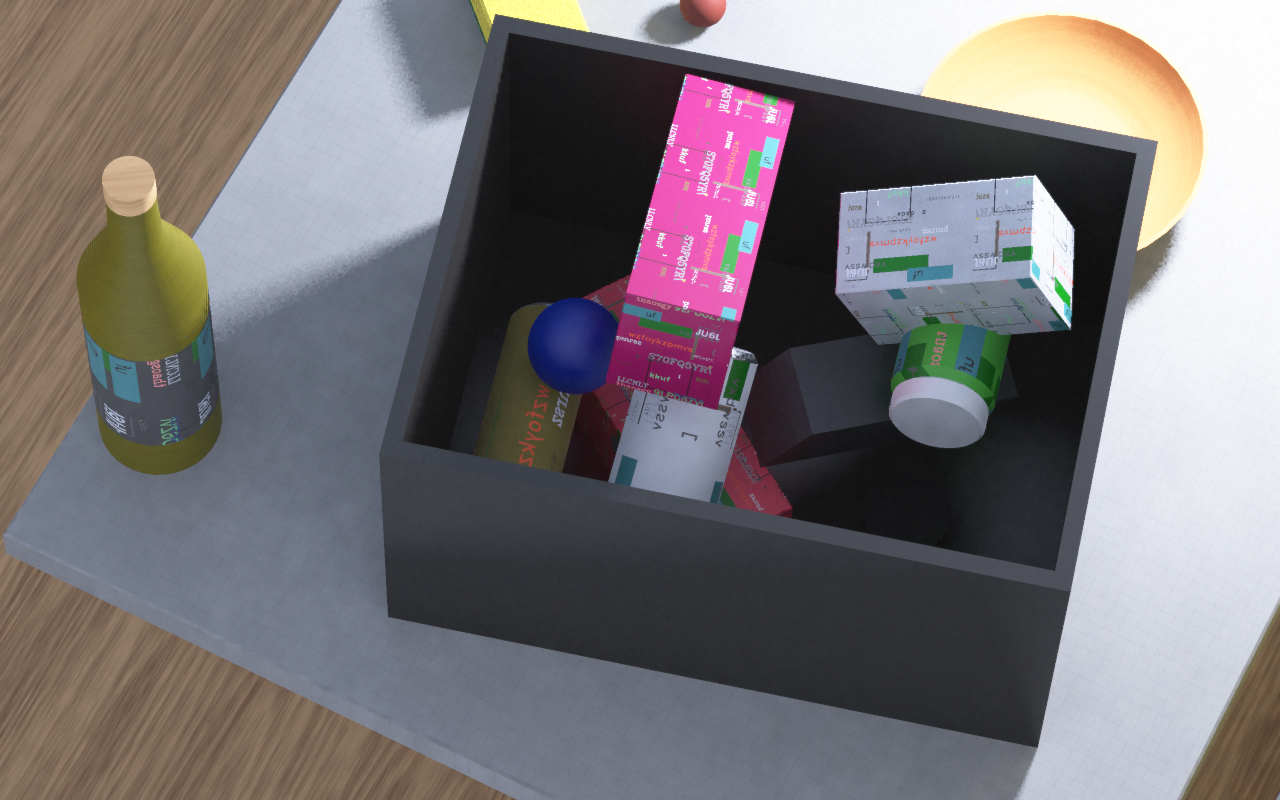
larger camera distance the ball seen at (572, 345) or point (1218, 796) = point (1218, 796)
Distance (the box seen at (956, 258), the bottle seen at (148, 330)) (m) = 0.5
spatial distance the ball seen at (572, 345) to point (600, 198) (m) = 0.2
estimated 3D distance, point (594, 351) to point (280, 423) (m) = 0.3
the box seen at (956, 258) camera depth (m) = 3.1
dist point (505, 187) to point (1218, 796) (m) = 0.9
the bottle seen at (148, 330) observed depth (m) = 3.1
